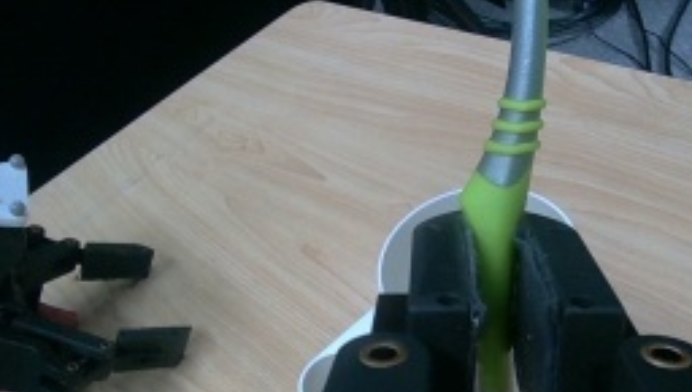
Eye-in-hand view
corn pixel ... Not visible
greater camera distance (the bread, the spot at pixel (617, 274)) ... Bread not found
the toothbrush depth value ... 9.4 centimetres
